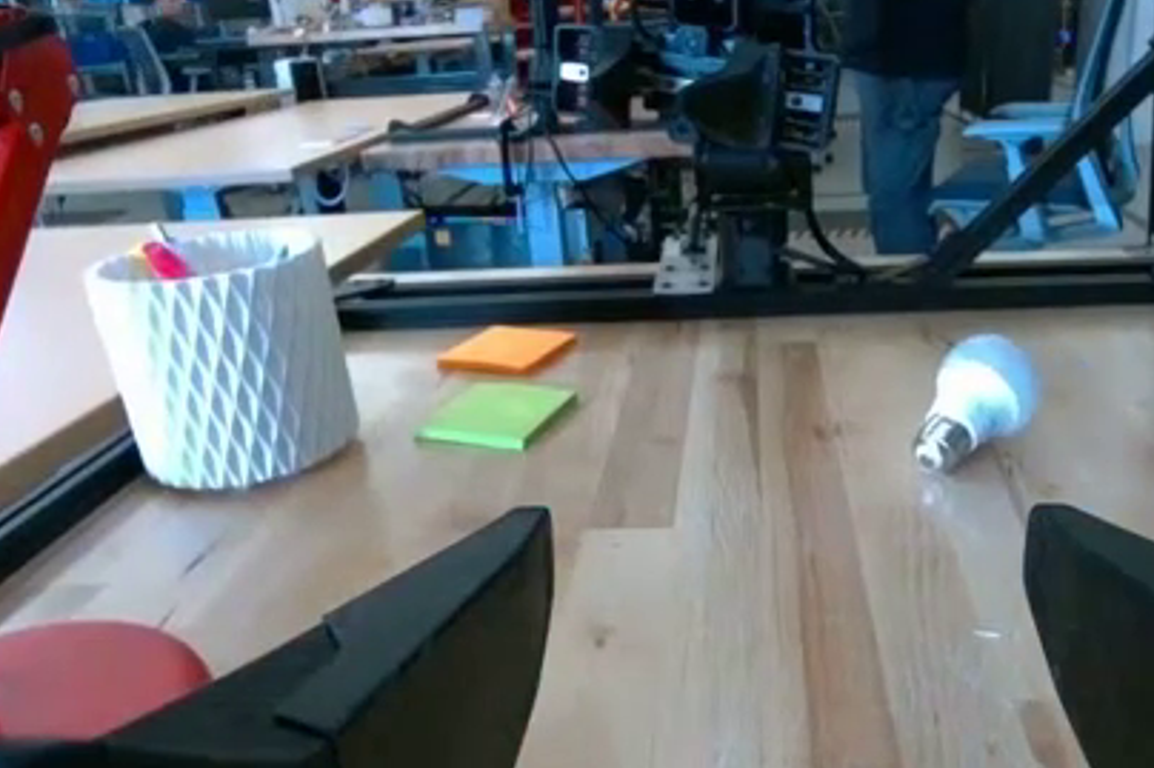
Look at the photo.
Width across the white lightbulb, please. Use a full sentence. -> The width across the white lightbulb works out to 4.9 centimeters.
